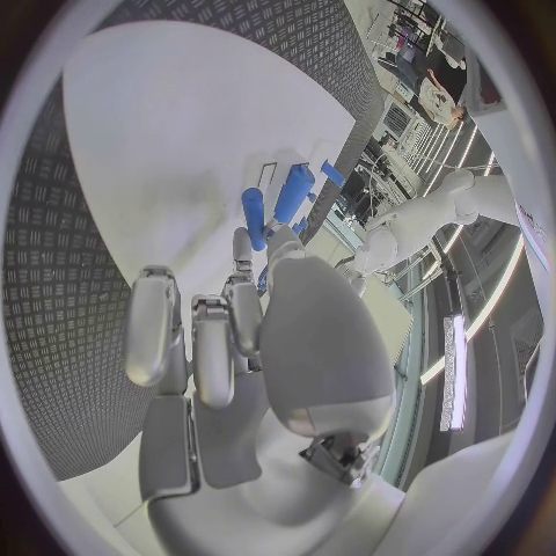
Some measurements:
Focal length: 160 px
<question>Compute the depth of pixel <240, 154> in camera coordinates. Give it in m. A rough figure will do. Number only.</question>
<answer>0.10</answer>
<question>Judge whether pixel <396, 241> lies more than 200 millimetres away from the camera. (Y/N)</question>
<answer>Y</answer>
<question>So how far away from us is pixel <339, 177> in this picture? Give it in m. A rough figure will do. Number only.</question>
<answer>0.22</answer>
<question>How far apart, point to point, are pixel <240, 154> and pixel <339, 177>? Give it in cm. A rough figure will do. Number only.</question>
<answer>18</answer>
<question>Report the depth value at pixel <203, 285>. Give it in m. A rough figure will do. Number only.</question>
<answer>0.18</answer>
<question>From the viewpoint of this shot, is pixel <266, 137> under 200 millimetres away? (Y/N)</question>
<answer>Y</answer>
